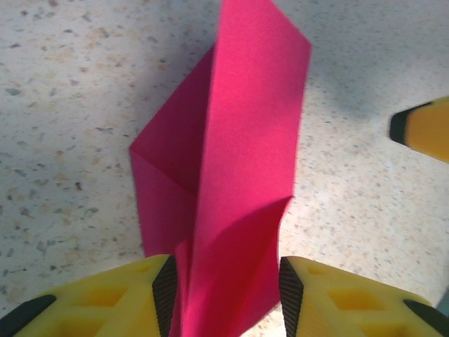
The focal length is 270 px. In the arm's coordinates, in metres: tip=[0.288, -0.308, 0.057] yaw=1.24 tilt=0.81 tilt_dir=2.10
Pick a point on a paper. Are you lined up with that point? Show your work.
Paper: at (193, 161)
Going straight down, the gripper lands at: (179, 249)
Error right in the image ≈ 0.008 m
Error up in the image ≈ 0.043 m
Image right, in the arm's axes = (cos(yaw), sin(yaw)) = (cos(1.24), sin(1.24)) = (0.325, 0.946)
Image up, in the arm's axes = (-sin(yaw), cos(yaw)) = (-0.946, 0.325)
Move = error right · image right + error up · image up = 0.008 · (0.325, 0.946) + 0.043 · (-0.946, 0.325) = (-0.038, 0.022) m
Target = tip + move = (0.288, -0.308) + (-0.038, 0.022) = (0.250, -0.286) m
Length of the move = √((-0.038)² + 0.022²) = 0.044 m
Lined up (within 0.02 m)? 0.044 ≥ 0.02, so no
